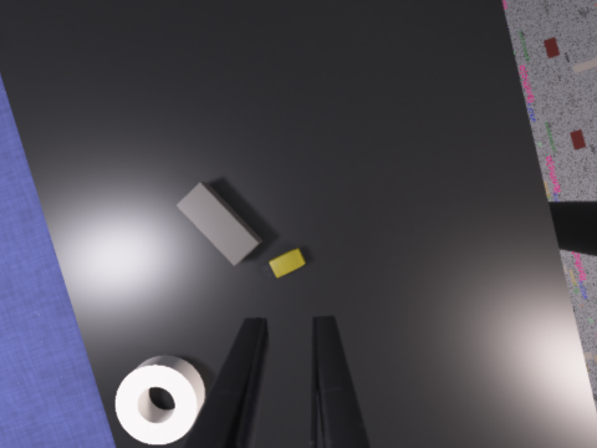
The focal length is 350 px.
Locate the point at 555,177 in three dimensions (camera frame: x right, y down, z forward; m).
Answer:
(0.768, -0.139, 0.981)

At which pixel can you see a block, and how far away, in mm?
(219, 223), 285 mm

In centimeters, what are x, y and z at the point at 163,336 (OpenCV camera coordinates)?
(-11.8, 9.9, 31.4)

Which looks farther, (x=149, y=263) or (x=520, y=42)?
(x=520, y=42)

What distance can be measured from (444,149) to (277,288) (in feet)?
0.609

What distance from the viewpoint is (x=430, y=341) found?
11.64 inches

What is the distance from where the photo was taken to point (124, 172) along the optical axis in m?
0.308

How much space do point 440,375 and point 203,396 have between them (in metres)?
0.210

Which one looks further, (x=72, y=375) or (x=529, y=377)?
(x=72, y=375)

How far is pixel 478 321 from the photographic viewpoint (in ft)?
0.957

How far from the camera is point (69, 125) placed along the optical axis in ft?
1.014

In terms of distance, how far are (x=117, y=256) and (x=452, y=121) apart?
0.310 metres

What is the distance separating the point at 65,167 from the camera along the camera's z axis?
1.022ft

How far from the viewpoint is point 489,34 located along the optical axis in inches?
10.93

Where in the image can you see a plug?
(282,264)

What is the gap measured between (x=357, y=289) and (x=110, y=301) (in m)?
0.217

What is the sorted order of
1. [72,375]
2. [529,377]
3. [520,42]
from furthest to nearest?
[520,42] → [72,375] → [529,377]

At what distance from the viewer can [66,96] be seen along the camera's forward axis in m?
0.308

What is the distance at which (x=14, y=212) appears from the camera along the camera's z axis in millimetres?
320
